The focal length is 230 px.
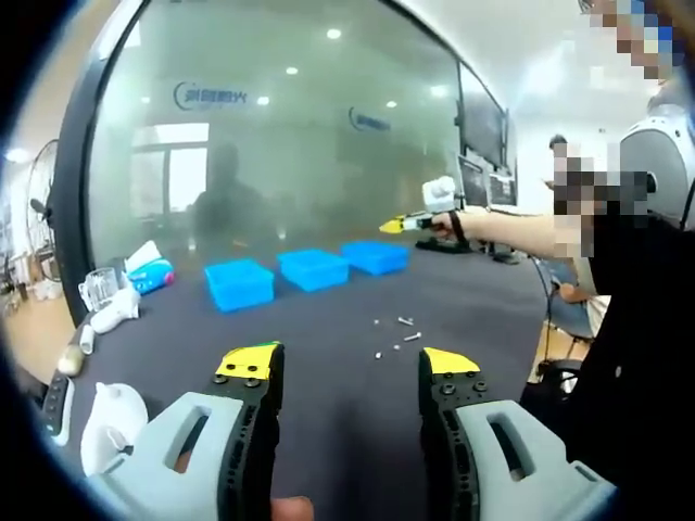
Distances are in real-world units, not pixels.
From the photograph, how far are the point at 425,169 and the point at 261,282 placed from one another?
1.041m

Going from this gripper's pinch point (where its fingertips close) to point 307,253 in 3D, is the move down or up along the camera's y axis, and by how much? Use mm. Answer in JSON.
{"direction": "up", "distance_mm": 46}

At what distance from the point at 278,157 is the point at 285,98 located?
0.710 ft

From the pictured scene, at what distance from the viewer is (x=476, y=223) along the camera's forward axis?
0.429 m

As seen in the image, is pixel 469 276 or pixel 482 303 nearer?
pixel 482 303

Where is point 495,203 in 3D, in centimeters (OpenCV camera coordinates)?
(93.2, -31.9, 129.1)

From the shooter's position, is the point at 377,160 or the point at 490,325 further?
the point at 377,160

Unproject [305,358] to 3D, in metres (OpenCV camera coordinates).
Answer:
(-0.060, 0.131, 0.257)

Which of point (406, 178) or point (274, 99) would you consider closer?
point (274, 99)

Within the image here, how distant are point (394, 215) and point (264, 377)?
1.007 m

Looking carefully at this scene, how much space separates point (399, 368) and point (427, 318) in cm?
13.7

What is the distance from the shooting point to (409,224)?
50.8 cm

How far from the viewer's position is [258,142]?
60.1cm

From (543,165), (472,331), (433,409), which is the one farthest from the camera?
(543,165)

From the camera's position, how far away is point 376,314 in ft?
1.237

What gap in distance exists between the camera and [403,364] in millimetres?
247

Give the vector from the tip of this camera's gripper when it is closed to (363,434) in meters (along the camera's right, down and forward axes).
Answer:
(0.010, 0.105, 0.025)

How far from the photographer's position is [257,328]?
1.045 ft

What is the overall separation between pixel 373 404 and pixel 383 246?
54.7 centimetres

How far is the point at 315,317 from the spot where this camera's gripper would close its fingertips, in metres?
0.254

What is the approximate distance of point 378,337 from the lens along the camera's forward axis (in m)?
0.309

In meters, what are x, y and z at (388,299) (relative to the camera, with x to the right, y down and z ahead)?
(0.065, 0.091, 0.437)

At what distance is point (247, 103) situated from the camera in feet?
1.776

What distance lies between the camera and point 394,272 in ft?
1.976

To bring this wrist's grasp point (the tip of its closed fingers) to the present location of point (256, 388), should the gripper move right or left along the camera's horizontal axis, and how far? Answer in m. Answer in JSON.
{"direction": "left", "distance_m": 0.033}

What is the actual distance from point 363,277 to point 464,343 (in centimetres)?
32.9

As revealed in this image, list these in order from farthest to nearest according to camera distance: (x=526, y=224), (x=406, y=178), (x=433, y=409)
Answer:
(x=406, y=178), (x=526, y=224), (x=433, y=409)
